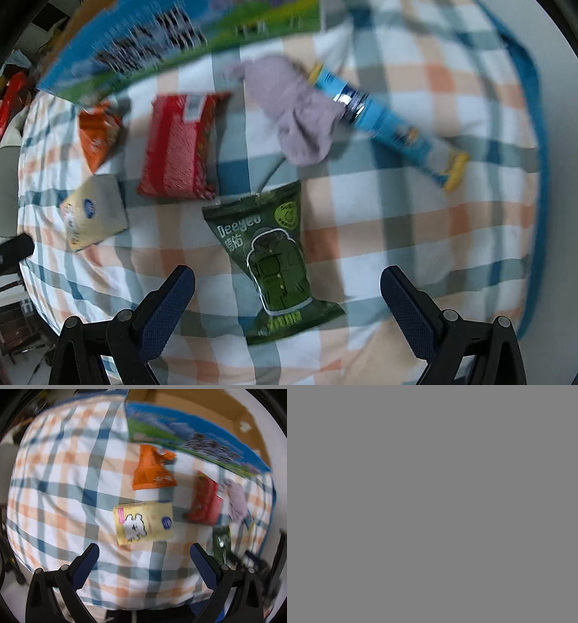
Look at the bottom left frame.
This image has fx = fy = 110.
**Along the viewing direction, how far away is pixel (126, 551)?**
22.3 cm

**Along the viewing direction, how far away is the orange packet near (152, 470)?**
20.8 cm

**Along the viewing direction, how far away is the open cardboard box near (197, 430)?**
11.9 cm

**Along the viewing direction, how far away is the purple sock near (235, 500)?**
24.1 cm

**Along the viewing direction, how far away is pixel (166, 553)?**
23.5 cm

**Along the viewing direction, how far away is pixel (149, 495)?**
22.3 cm

